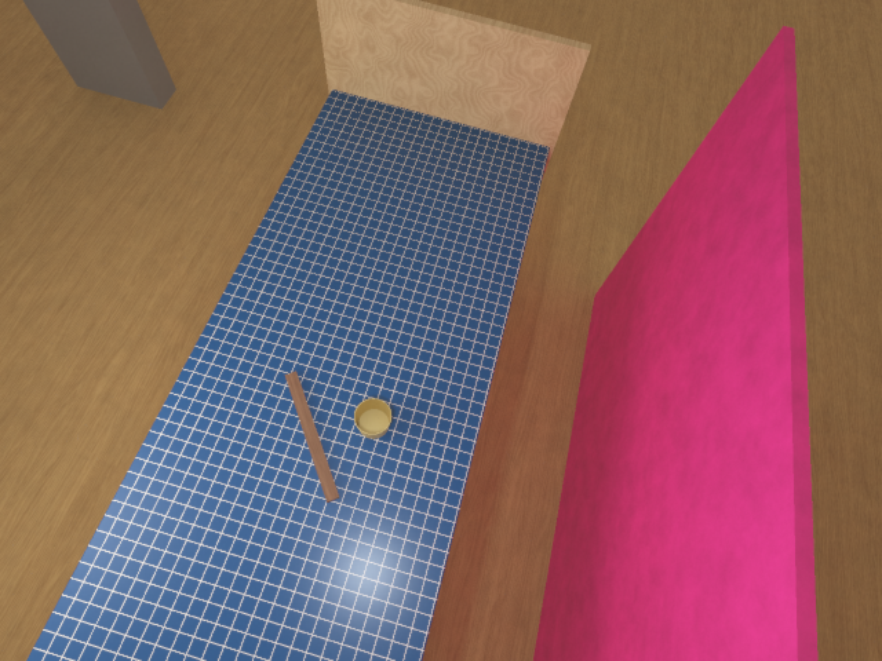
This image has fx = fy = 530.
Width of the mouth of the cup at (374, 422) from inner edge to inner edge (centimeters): 6 cm
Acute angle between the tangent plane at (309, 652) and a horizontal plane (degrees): 0°
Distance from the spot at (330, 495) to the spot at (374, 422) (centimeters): 15 cm
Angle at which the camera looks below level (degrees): 64°
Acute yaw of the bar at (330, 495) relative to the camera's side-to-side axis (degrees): 66°
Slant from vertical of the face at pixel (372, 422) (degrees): 90°
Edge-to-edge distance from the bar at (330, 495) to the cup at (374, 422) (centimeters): 7 cm
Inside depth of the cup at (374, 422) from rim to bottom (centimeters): 5 cm
